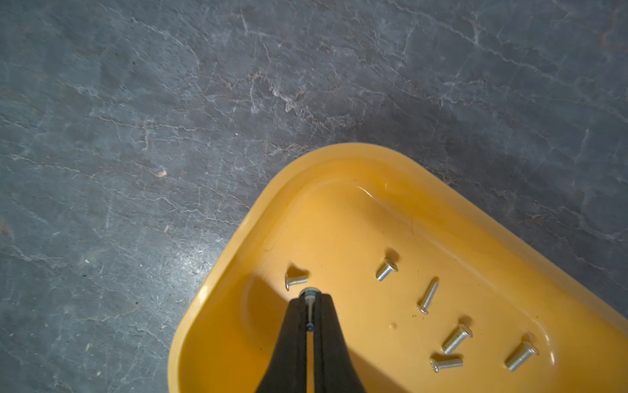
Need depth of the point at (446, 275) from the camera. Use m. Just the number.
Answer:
0.161
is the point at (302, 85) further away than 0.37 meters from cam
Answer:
no
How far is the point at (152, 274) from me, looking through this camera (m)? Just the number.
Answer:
0.172
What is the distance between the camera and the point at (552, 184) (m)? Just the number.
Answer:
0.159
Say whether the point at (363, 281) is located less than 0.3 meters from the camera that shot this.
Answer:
yes
